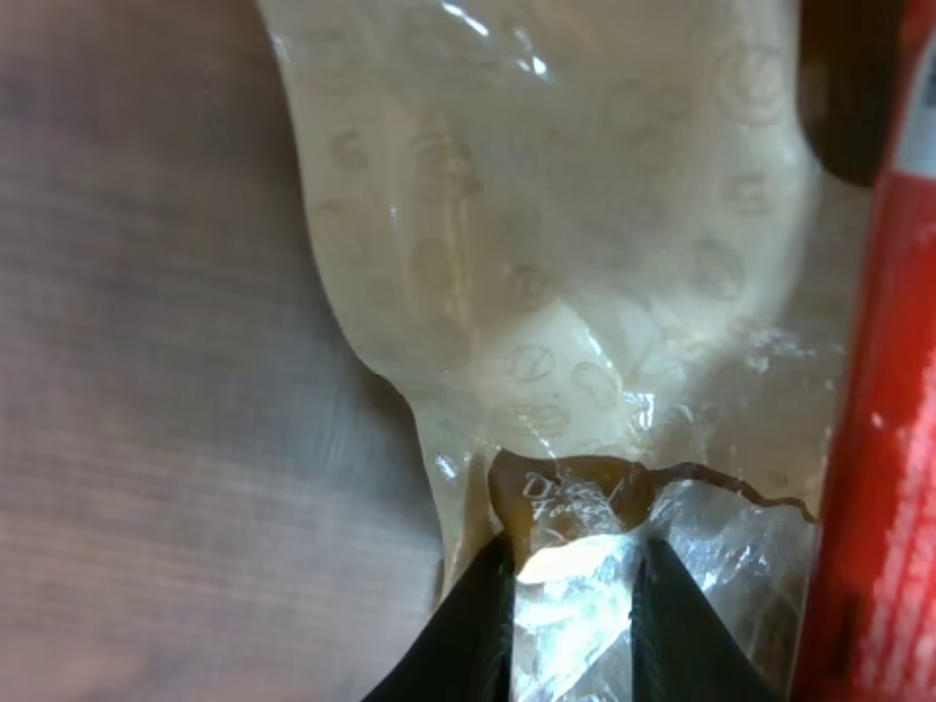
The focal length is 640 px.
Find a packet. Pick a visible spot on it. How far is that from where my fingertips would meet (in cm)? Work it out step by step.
Where the fingertips would meet: at (557, 576), depth ≈ 9.5 cm
Packet: at (585, 256), depth ≈ 7.0 cm
Forward = object depth - fingertip depth = 7.0 - 9.5 = -2.5 cm
Right of the fingertips ≈ 0.3 cm
Down from the fingertips ≈ -4.4 cm
Total distance = sqrt(forward^2 + right^2 + down^2) = sqrt((-2.5)^2 + 0.3^2 + (-4.4)^2) = 5.1 cm
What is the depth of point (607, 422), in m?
0.080
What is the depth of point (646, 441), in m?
0.081
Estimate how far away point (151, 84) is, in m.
0.063
